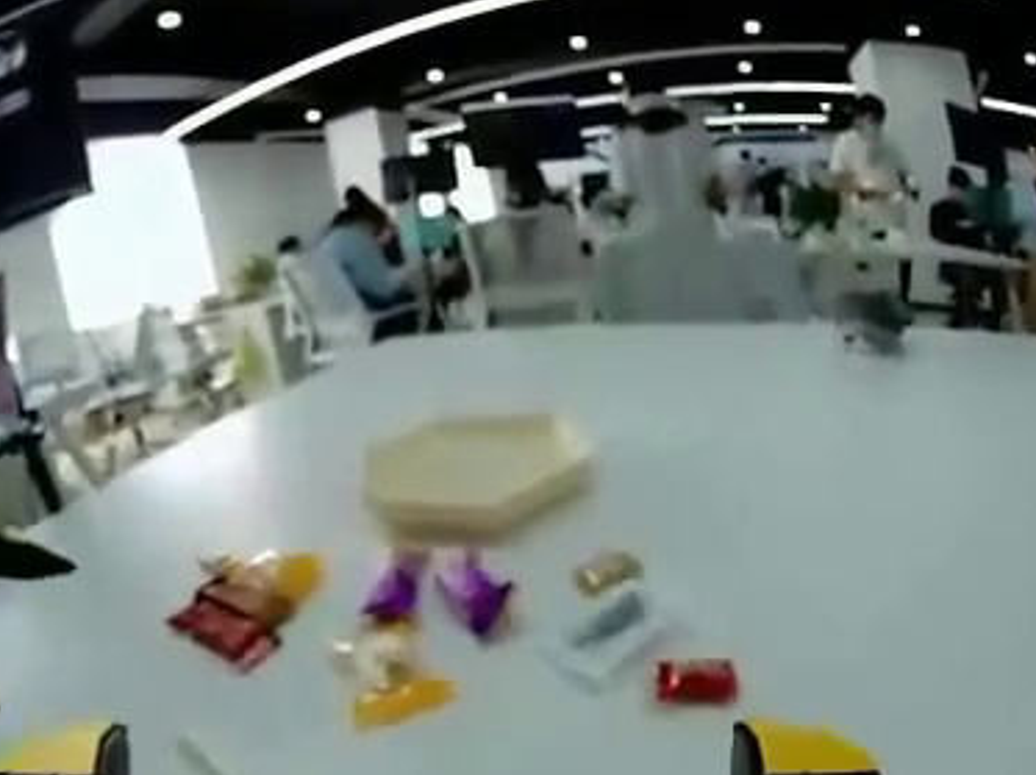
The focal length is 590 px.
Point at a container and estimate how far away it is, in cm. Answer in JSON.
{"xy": [481, 470], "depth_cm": 55.0}
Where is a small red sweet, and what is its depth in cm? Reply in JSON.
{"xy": [695, 681], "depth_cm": 25.5}
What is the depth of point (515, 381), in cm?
84.3
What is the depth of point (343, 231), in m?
2.51
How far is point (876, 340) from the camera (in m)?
0.68
